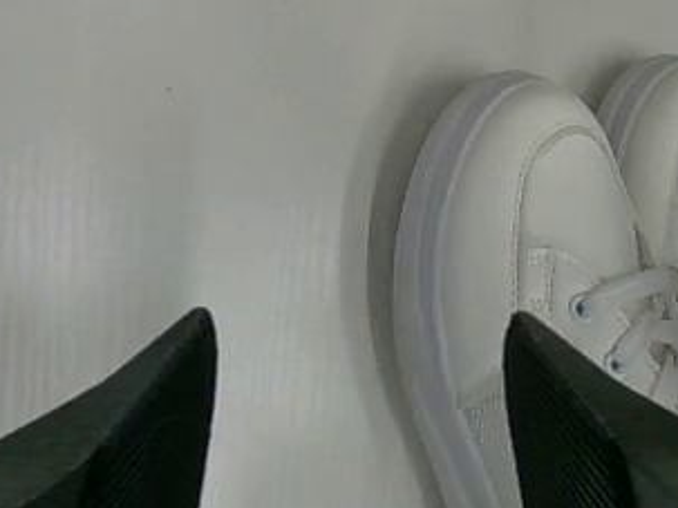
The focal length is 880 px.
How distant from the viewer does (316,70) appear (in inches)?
11.61

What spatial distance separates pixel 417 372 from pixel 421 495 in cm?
5.3

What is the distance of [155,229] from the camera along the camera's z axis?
0.889 ft

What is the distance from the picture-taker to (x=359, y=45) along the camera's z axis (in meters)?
0.302

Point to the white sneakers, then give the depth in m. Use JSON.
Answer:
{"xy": [556, 231], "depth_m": 0.283}

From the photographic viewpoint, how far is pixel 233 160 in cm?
28.2

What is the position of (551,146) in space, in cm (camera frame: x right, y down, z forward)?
(7.0, -3.6, 28.7)

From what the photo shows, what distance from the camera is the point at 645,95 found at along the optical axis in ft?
1.087

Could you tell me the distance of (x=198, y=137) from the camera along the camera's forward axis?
0.277 meters

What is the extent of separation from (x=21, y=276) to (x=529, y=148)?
16.1 cm

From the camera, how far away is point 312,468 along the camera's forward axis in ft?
0.958

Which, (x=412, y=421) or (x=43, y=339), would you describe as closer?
(x=43, y=339)

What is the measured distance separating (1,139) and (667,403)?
215 mm

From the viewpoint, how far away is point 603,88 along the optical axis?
350 mm

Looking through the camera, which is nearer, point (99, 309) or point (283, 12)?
point (99, 309)

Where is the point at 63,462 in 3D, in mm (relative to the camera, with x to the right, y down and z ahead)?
(-27, 21, 89)
